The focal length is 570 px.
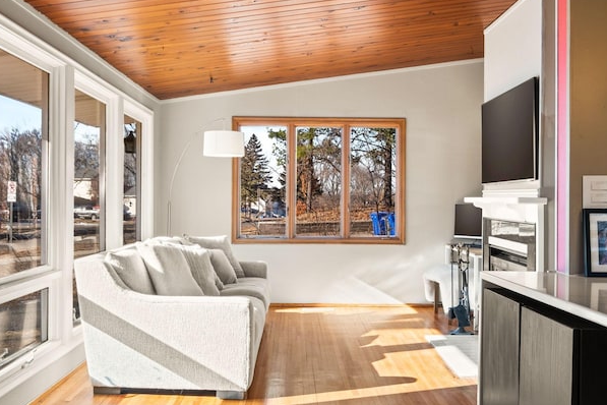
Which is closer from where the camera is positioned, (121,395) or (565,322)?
(565,322)

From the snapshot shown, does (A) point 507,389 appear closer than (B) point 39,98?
Yes

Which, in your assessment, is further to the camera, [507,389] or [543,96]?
[543,96]

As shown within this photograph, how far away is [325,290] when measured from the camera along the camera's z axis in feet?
22.2

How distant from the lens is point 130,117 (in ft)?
19.0

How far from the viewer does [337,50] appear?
5573 millimetres

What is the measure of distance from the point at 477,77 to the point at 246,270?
3584 mm

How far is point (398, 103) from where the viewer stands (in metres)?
6.79

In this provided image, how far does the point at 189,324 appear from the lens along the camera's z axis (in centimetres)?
356

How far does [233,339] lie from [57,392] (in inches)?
49.3

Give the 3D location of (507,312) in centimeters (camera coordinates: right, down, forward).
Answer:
(86, 46, 238)

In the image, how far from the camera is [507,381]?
2.38 m

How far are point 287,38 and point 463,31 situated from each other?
1.75 m

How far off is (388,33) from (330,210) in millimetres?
2391

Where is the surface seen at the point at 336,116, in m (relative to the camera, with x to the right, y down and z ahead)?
(0.39, -1.03, 6.78)

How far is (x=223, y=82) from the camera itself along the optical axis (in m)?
6.29

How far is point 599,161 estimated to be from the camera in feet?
8.70

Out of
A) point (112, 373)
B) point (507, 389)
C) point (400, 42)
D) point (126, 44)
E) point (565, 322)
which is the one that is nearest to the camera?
point (565, 322)

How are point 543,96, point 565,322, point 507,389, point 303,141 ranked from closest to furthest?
point 565,322, point 507,389, point 543,96, point 303,141

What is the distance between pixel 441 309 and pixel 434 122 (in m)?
2.21

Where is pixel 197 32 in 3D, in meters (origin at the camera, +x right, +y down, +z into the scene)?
(-0.81, -1.31, 4.34)

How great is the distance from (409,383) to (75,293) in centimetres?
260

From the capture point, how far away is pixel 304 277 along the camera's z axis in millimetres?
6746
